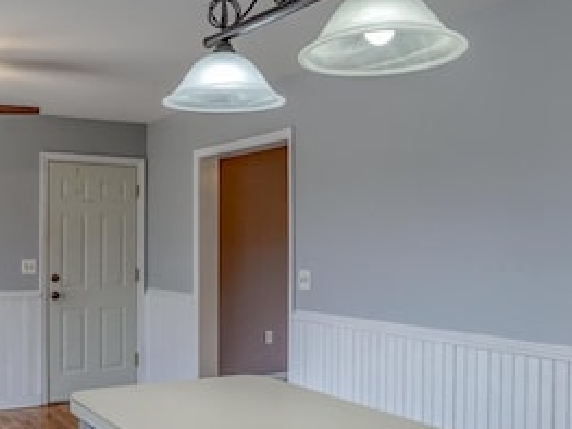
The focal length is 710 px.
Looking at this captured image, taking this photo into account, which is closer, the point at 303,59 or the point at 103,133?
the point at 303,59

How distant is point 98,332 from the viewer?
576cm

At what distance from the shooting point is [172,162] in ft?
18.6

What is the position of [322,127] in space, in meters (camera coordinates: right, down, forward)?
(0.19, -0.49, 4.13)

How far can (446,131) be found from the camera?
3.40 m

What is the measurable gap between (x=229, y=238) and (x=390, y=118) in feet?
9.23

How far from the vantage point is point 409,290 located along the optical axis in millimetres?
3571

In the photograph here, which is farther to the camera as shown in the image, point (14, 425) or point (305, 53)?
point (14, 425)

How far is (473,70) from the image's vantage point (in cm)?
330

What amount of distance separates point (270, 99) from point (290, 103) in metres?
2.37

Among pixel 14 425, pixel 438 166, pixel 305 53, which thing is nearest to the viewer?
pixel 305 53

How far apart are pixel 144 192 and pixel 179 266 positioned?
0.84m

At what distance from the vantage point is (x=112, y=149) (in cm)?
586

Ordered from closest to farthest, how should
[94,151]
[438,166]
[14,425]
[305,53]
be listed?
[305,53] < [438,166] < [14,425] < [94,151]

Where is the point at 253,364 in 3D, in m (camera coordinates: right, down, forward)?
(-0.30, 1.33, 6.24)

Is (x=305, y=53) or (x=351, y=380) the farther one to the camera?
(x=351, y=380)

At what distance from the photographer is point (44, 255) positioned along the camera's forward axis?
5.49 metres

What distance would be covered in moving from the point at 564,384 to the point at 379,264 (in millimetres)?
1108

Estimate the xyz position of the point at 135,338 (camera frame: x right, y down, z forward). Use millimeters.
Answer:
(-1296, 1066, 5942)

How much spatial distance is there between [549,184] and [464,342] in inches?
31.3

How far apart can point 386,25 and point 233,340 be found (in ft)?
16.3

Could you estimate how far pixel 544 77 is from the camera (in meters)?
3.02

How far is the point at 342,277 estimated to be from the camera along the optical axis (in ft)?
13.0
